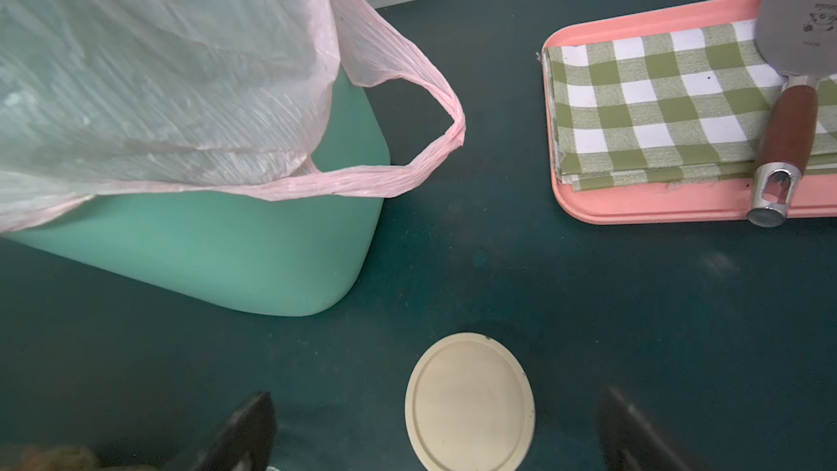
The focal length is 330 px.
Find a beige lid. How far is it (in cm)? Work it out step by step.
Pixel: (469, 412)
Edge pixels: (404, 411), (535, 411)
Apparent size = 535 - 404 = 131 px
Physical size ≈ 8.0 cm
Depth = focal length · physical size / apparent size = 330 · 8.0 / 131 = 20.2 cm
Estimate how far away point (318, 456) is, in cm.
22.7
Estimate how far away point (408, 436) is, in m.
0.203
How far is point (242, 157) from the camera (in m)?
0.148
